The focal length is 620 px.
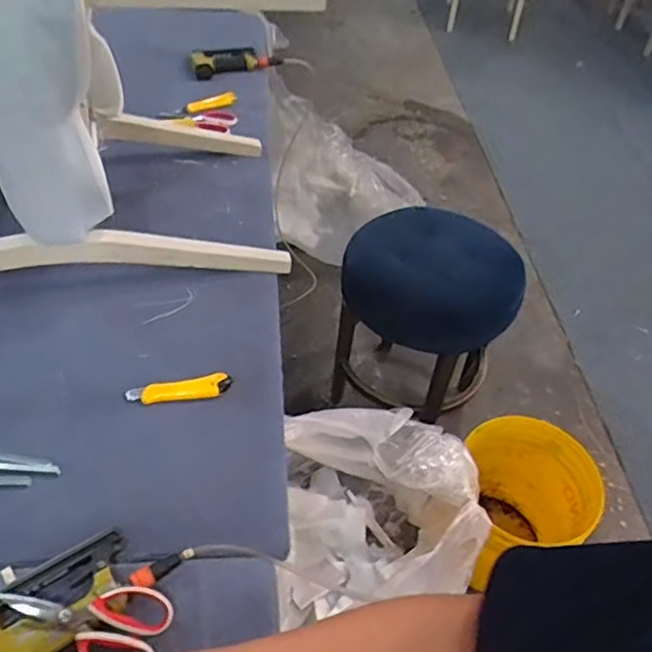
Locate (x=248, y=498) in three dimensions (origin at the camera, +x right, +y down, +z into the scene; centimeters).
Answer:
(-11.1, 24.6, 87.9)

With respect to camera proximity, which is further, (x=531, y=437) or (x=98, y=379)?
(x=531, y=437)

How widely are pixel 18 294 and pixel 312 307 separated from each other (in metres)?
1.313

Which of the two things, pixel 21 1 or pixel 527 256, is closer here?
pixel 21 1

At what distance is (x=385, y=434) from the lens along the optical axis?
128.5 cm

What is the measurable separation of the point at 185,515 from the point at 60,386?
11.04 inches

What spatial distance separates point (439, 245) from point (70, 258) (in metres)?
0.862

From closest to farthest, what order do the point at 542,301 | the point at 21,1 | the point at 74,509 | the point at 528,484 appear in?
1. the point at 21,1
2. the point at 74,509
3. the point at 528,484
4. the point at 542,301

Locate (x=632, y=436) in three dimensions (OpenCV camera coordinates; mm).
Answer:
(907, 327, 1830)

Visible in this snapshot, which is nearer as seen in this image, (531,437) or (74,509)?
(74,509)

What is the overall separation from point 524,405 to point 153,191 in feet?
4.113

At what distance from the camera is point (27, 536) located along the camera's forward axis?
0.820m

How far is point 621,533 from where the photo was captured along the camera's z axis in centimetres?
164.0

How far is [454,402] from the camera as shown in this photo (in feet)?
6.157

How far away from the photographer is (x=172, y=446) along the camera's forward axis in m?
0.917

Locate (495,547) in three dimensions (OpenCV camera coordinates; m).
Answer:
(0.360, 0.470, 1.313)

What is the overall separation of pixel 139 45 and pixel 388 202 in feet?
3.810

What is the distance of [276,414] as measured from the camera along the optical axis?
99.0 cm

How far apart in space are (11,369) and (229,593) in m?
0.469

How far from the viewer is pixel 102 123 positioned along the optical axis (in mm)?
1328

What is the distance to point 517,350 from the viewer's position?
1942 millimetres

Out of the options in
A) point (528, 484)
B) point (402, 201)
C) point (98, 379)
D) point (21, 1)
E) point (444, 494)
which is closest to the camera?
point (21, 1)

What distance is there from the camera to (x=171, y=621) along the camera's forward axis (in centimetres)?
74.6
